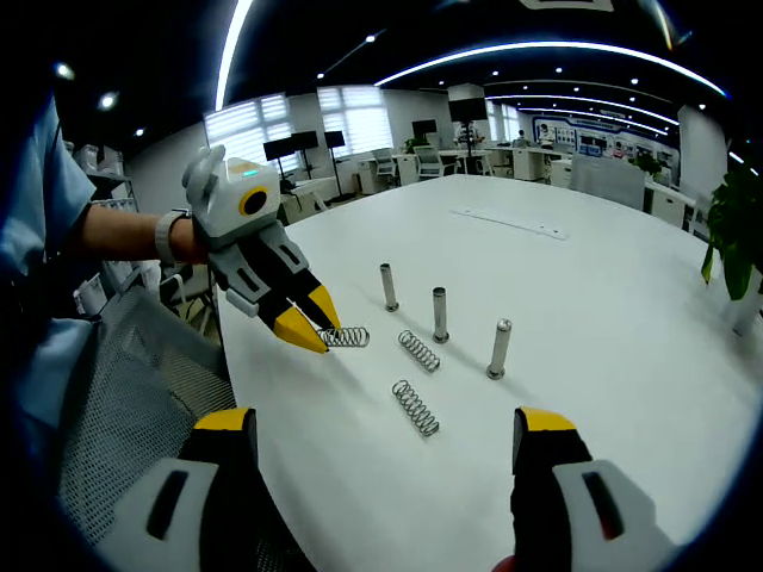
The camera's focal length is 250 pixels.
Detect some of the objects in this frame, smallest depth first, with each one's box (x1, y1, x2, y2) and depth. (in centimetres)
1. metal pin: [486, 318, 511, 380], 20.1 cm
2. metal pin: [433, 287, 449, 343], 25.1 cm
3. metal pin: [380, 263, 399, 312], 31.0 cm
4. white cabinet: [551, 160, 572, 188], 183.3 cm
5. black monitor: [448, 98, 488, 123], 269.1 cm
6. black monitor: [263, 137, 294, 161], 342.4 cm
7. white cabinet: [396, 155, 418, 186], 354.3 cm
8. black monitor: [291, 131, 318, 150], 363.8 cm
9. white cabinet: [513, 149, 544, 181], 391.8 cm
10. black monitor: [324, 131, 345, 149], 403.4 cm
11. black monitor: [412, 119, 438, 137], 470.3 cm

